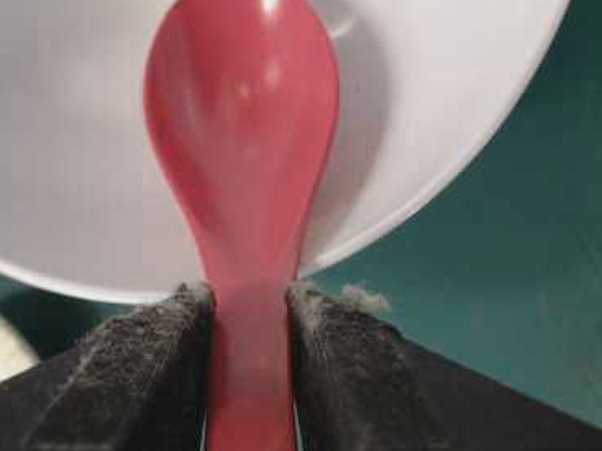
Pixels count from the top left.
<question>How far away from the viewer does the surface at (407, 389) sit? A rough figure will do. Spell it out.</question>
<answer>ten centimetres</answer>
<question>In the actual world, the surface at (407, 389) is how far from the surface at (502, 164)? A rough figure will do. Spell it out.</question>
<answer>fifteen centimetres</answer>
<question>Distance of the surface at (584, 276) from camera < 60 centimetres?</question>
<answer>yep</answer>
